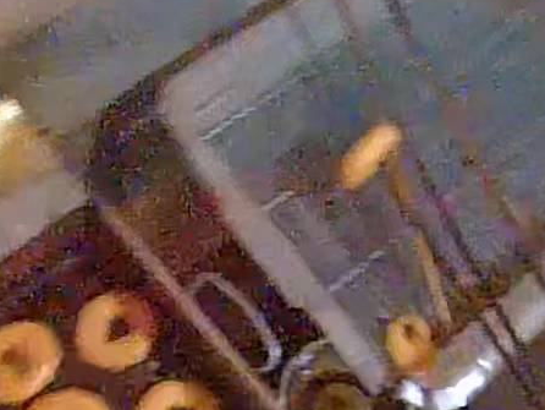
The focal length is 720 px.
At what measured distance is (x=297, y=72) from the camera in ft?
3.015

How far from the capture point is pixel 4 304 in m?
0.788

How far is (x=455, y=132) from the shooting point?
0.870m

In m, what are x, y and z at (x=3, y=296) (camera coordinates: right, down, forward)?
(-0.296, 0.101, 0.789)

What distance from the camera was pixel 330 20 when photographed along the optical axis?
904 mm

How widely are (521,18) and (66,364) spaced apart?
66.3 centimetres

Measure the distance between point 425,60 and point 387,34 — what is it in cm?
5.8

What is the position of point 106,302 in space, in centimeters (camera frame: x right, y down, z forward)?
(-19.0, 11.2, 82.3)

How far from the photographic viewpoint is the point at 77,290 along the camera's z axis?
820mm

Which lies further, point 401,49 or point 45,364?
point 401,49

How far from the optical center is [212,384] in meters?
0.804

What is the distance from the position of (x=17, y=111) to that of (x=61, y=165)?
75 millimetres

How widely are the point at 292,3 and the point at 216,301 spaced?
1.246 feet

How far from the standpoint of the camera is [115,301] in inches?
32.48

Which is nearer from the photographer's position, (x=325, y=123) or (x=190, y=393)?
(x=190, y=393)

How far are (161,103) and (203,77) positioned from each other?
6.2cm

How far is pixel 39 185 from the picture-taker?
2.656 ft

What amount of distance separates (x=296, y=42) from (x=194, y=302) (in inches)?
13.71

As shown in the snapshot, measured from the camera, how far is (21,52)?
0.787 metres

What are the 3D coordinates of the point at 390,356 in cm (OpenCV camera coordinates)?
(13.9, 17.9, 84.3)
